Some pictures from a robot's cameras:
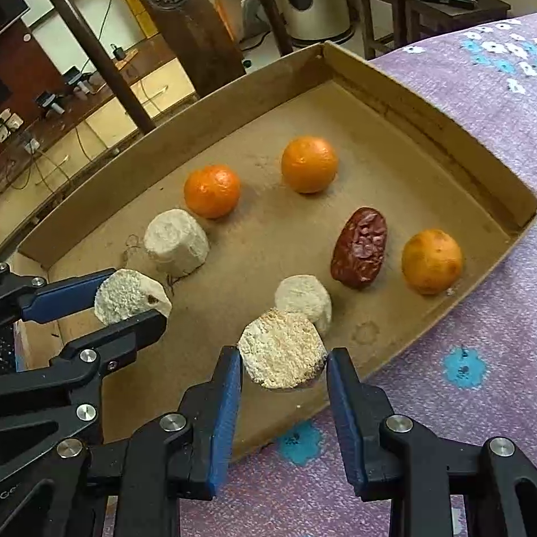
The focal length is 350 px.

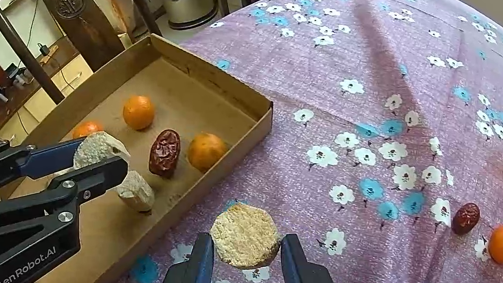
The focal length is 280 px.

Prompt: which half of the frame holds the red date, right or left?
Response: left

